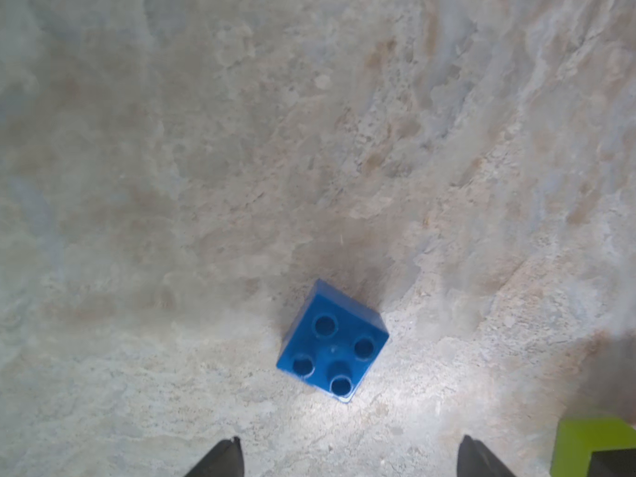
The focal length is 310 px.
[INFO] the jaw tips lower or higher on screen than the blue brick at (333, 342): Lower
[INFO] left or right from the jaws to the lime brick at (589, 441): Right
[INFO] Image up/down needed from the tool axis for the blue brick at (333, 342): Up
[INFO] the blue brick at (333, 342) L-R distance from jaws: 0.006 meters to the left
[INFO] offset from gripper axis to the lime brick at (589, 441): 0.105 meters to the right / 0.035 meters down
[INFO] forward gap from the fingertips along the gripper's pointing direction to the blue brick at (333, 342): 0.026 meters
